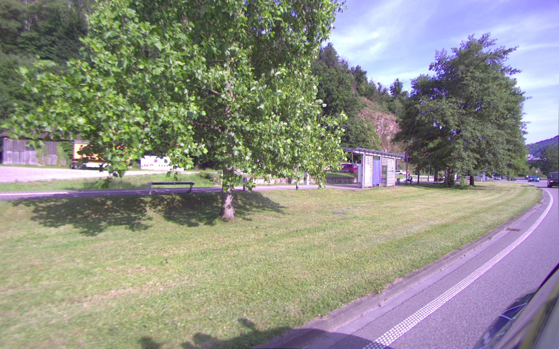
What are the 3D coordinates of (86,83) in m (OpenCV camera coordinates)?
(-3.35, -1.50, 5.12)

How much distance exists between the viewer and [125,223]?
26.7 ft

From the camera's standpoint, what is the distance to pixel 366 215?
397 inches

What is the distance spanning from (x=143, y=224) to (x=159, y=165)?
1618 inches

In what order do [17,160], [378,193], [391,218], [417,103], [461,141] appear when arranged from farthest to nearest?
[17,160]
[417,103]
[461,141]
[378,193]
[391,218]

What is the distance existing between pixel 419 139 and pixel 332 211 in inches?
866

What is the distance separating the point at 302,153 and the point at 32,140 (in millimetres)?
6053

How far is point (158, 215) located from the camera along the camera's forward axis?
941cm

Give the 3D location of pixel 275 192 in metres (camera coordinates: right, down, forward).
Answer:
(-0.02, 1.06, 15.14)

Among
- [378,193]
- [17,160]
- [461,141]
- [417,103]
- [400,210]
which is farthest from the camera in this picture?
[17,160]

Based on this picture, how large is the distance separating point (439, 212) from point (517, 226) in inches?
100

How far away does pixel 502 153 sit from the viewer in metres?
24.8

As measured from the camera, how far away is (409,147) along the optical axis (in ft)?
112

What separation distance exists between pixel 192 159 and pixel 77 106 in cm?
259

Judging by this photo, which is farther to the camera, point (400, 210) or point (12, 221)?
point (400, 210)

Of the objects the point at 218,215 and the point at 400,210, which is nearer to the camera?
the point at 218,215

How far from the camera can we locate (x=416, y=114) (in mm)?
31784

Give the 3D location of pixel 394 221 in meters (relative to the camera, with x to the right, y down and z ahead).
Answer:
(3.60, 1.46, 8.75)

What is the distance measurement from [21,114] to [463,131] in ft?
92.3

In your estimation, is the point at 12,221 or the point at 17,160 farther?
the point at 17,160

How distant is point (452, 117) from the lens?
24639 mm

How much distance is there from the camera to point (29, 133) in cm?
606

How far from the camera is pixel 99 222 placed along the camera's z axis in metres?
8.01
